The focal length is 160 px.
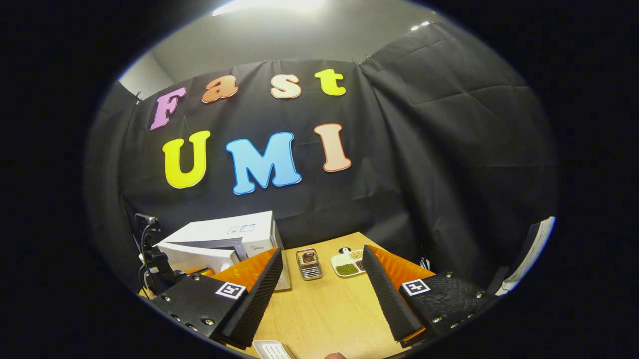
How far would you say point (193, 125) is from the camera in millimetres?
621

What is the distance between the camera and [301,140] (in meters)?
0.800

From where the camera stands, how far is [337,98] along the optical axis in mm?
869

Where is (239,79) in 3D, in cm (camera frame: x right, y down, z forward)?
(-51.1, -73.5, 70.5)

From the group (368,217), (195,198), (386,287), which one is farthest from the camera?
(368,217)

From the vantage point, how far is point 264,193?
2.416 ft

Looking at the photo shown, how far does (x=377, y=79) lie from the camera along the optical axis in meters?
0.823

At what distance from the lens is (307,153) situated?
2.638 ft

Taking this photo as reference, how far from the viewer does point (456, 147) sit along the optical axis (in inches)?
19.68

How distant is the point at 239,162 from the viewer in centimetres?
70.6

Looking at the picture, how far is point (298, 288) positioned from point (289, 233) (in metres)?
0.369

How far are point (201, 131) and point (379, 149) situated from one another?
3.298 ft

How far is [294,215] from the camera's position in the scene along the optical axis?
0.768 meters

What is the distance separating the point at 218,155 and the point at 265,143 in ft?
0.829

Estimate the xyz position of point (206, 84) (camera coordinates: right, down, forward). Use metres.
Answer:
(-0.736, -0.718, 0.633)

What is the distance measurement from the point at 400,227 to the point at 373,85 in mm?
1063

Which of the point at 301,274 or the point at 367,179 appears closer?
the point at 301,274

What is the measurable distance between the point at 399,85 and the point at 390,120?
0.270 m

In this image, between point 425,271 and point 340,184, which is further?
point 340,184

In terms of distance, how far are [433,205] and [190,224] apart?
1.152m

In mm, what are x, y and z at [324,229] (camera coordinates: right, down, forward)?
(20, 272, 799)

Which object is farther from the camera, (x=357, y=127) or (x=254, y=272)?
(x=357, y=127)

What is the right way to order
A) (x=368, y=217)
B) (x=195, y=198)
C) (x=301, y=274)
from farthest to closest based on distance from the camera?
(x=368, y=217) → (x=195, y=198) → (x=301, y=274)
